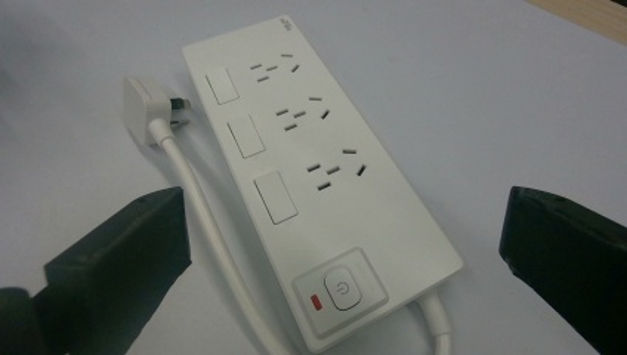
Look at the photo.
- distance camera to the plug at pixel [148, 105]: 0.188 meters
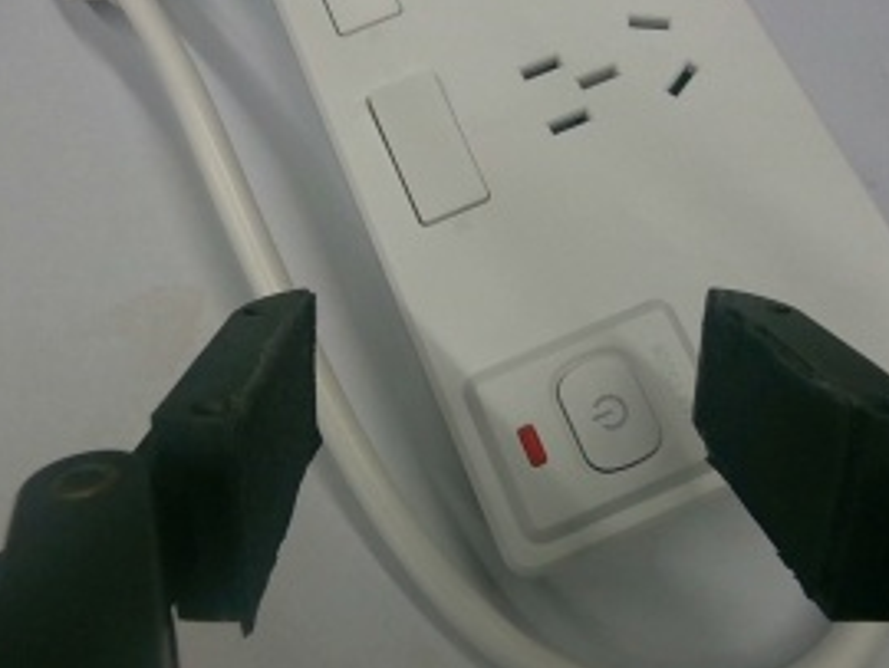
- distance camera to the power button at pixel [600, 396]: 0.118 meters
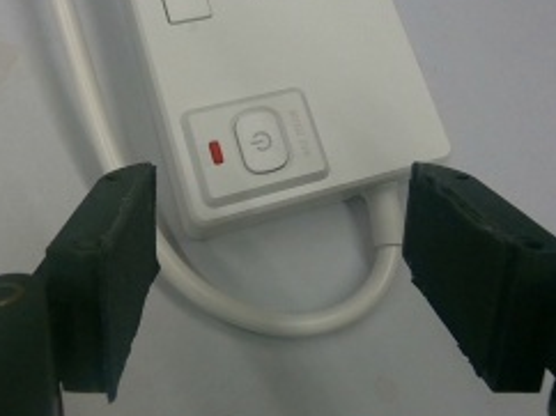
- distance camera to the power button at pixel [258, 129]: 0.146 meters
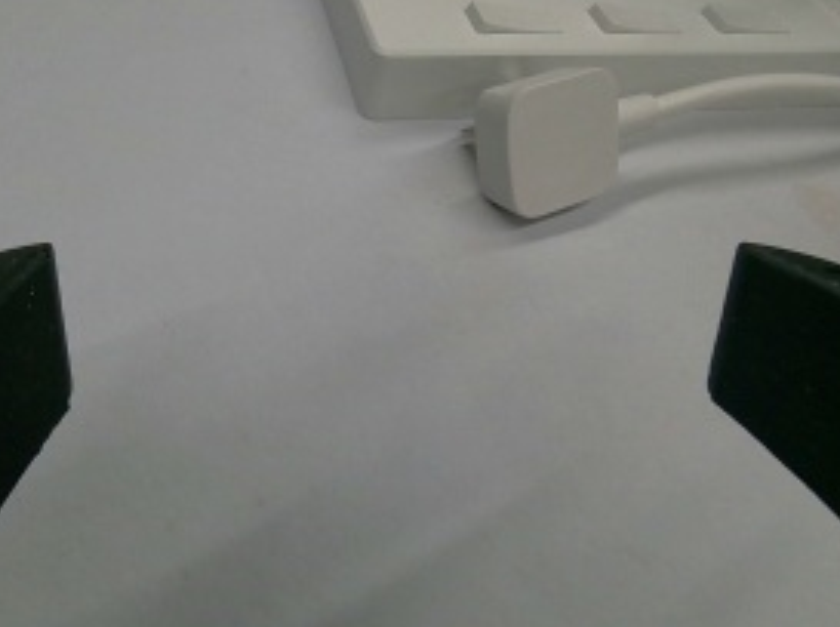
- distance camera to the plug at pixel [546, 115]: 0.172 meters
